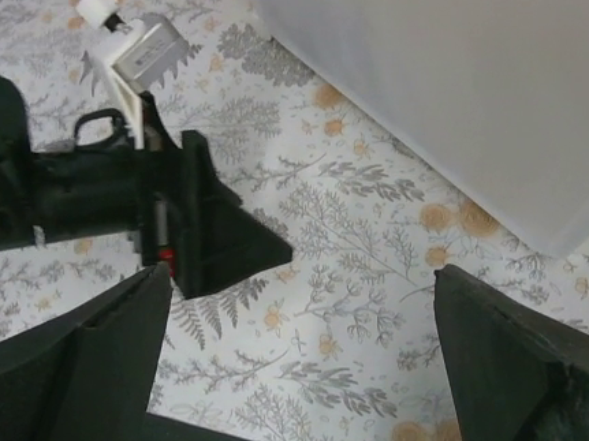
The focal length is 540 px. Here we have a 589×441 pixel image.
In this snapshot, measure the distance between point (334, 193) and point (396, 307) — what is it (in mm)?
130

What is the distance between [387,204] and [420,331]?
0.126 metres

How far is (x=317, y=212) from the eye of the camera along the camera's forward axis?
53.9cm

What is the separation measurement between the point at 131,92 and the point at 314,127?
297 mm

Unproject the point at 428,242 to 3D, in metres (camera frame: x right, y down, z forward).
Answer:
(0.128, 0.021, 0.509)

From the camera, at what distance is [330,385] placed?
1.585 feet

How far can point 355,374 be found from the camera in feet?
1.582

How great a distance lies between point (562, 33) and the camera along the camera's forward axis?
0.266 m

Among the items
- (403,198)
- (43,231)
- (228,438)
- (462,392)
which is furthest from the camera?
(403,198)

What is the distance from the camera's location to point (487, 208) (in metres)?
0.492

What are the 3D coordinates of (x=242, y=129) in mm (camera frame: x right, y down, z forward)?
(-57, -100, 585)

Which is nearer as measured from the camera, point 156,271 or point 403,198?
point 156,271

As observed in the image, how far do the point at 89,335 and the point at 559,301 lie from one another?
468mm

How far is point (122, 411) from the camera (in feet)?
0.365

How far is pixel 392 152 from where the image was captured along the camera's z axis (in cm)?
54.5

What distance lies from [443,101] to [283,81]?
0.236 meters

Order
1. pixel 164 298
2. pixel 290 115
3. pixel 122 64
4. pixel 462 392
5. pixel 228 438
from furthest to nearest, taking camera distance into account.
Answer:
pixel 290 115 → pixel 228 438 → pixel 122 64 → pixel 164 298 → pixel 462 392

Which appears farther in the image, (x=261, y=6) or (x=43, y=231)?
(x=261, y=6)

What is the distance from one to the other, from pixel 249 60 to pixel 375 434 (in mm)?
417

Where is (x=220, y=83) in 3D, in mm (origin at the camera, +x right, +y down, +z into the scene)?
(-84, -156, 609)

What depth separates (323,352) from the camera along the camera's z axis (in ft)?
1.620

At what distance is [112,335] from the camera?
105 millimetres

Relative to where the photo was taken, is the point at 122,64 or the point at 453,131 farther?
the point at 453,131
